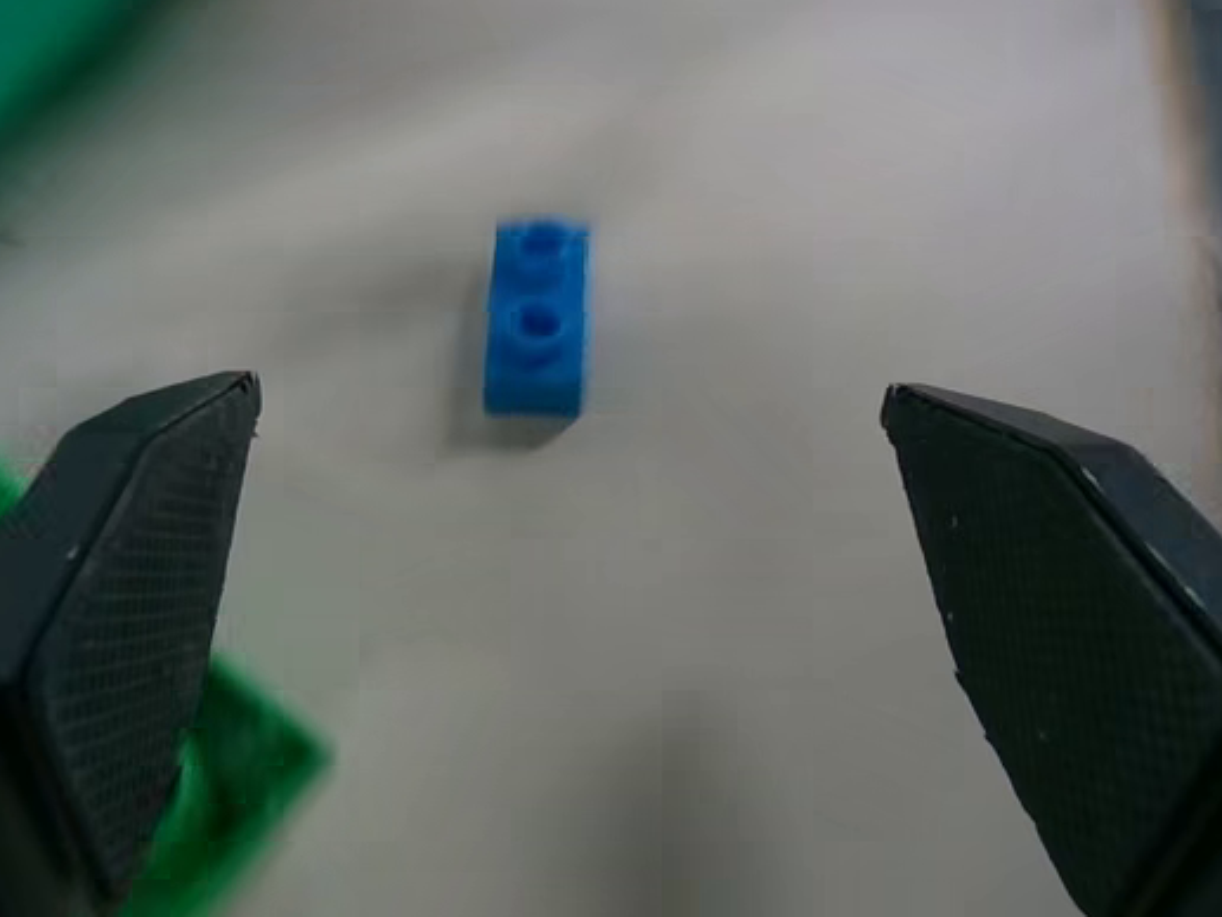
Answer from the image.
- If the blue block at (540, 284) and the slimmer green block at (251, 762) were packed in a box in reverse order from how the photo shows them, which side would the blue block at (540, 284) be on, right or left?
- Left.
- If a gradient fades the image to black at its bottom edge, which of the slimmer green block at (251, 762) or the blue block at (540, 284) would be dimmed more?
- The slimmer green block.
- If this shot were displayed unmirrored, unlike a selfie preview, is the slimmer green block at (251, 762) on the right or left of the blue block at (540, 284)?
- Left.
- In a depth image where larger numbers mean farther from the camera, which would have the smaller value, the blue block at (540, 284) or the slimmer green block at (251, 762)?
- The slimmer green block.
